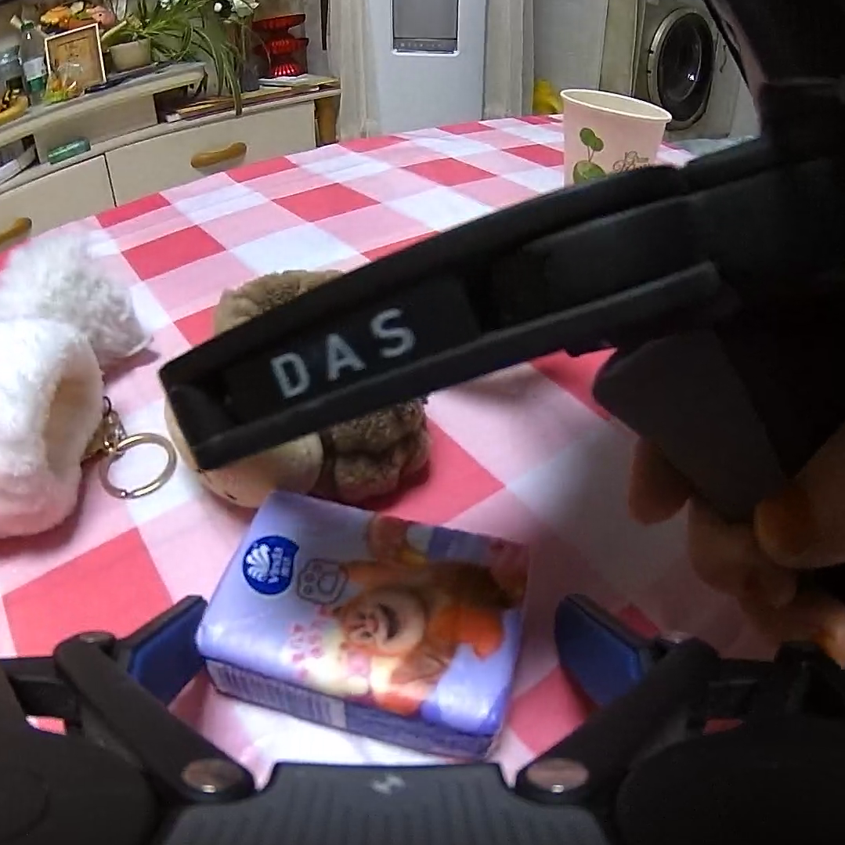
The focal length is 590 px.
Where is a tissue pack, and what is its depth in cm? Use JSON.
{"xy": [361, 622], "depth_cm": 12.3}
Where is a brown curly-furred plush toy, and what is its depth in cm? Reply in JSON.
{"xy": [379, 449], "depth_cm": 16.7}
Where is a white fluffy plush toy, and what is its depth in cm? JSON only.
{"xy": [13, 400], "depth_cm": 14.2}
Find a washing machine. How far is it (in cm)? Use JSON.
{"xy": [622, 18], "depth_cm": 118.8}
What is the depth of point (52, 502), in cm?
15.4
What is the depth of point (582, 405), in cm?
21.1
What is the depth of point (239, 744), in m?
0.126
